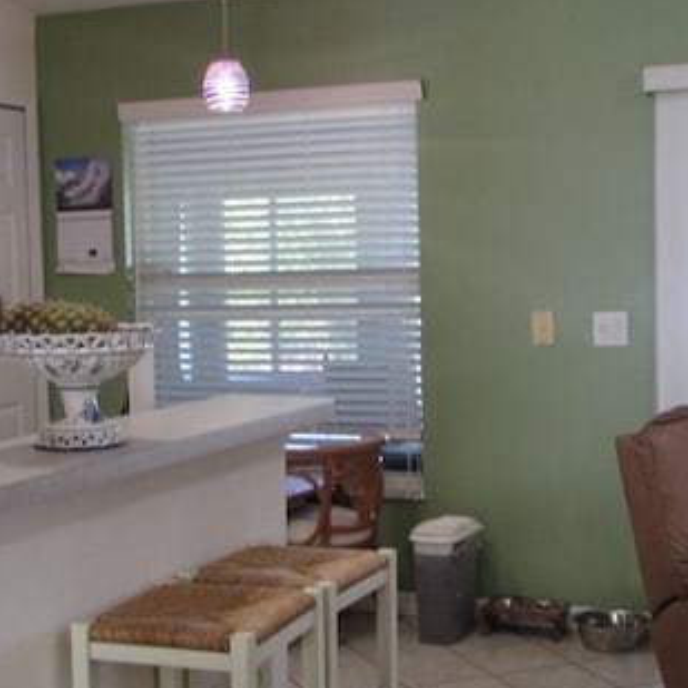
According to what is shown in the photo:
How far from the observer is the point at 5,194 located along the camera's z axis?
4843mm

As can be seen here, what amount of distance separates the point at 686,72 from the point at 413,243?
1.22m

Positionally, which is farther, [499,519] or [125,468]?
[499,519]

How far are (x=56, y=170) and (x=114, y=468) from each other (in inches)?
126

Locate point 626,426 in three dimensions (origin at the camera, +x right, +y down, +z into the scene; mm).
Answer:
(1063, 310, 4202)

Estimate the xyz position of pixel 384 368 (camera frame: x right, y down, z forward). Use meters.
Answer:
(0.17, 0.10, 4.61)

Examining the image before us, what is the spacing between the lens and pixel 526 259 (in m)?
4.30

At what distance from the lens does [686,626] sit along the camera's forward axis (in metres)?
2.85

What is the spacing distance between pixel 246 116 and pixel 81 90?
0.77 m

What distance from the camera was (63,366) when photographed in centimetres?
210

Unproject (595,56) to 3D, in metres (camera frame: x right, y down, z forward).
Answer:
(0.94, -1.07, 4.18)

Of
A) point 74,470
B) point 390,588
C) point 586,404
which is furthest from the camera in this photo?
point 586,404

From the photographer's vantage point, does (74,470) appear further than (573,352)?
No

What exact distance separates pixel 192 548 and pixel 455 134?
7.77 feet

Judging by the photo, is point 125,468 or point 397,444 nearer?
point 125,468

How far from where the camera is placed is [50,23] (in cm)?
497

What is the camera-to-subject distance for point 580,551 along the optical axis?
4.29 metres

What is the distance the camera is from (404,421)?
4.59 meters

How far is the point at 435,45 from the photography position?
4384 millimetres

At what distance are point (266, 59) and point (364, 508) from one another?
1862mm

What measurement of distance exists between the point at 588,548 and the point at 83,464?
2707 mm

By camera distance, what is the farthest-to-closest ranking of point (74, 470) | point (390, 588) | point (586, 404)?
1. point (586, 404)
2. point (390, 588)
3. point (74, 470)

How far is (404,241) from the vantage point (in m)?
4.53
